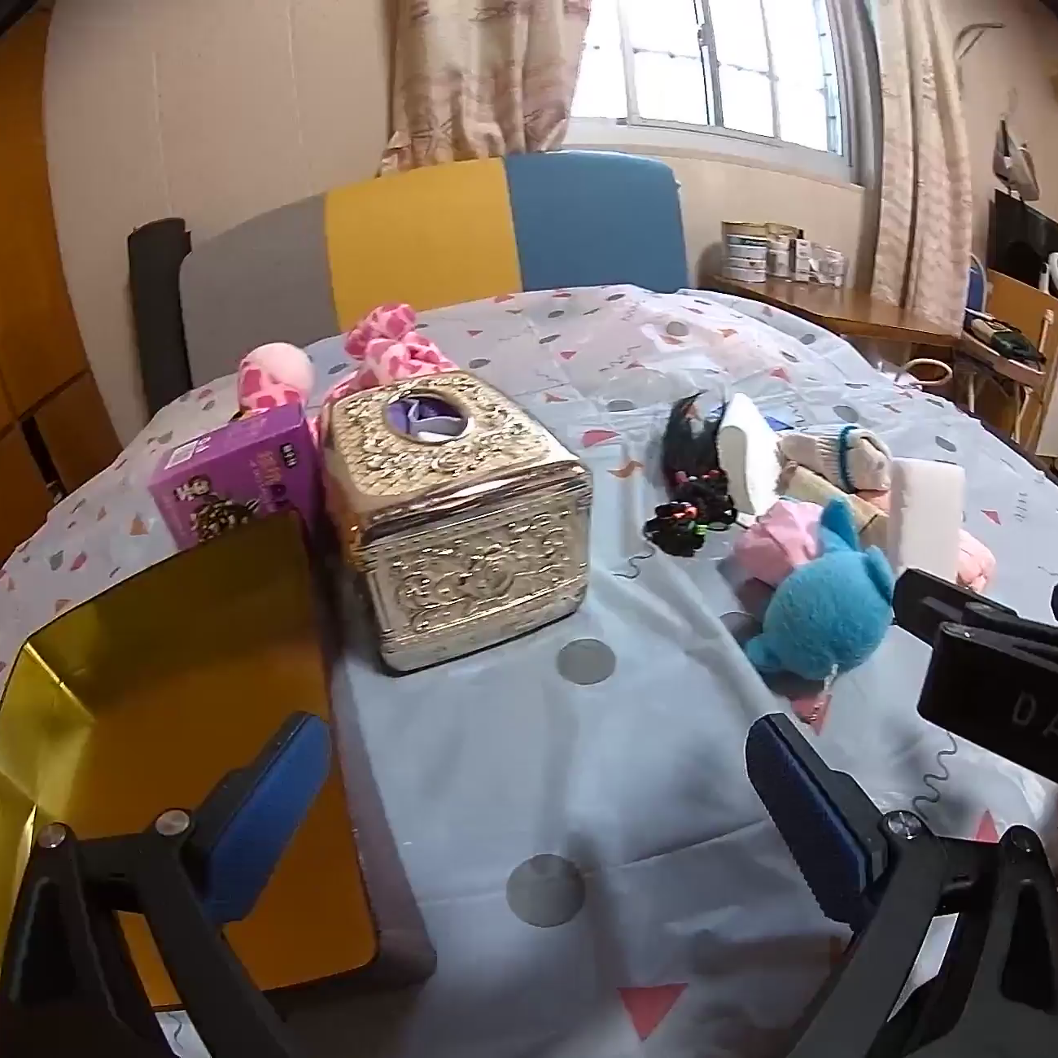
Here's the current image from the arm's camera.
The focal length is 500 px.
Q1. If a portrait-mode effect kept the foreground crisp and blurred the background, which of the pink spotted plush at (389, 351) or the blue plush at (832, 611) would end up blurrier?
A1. The pink spotted plush

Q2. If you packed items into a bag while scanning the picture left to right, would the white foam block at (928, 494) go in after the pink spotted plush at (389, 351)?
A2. Yes

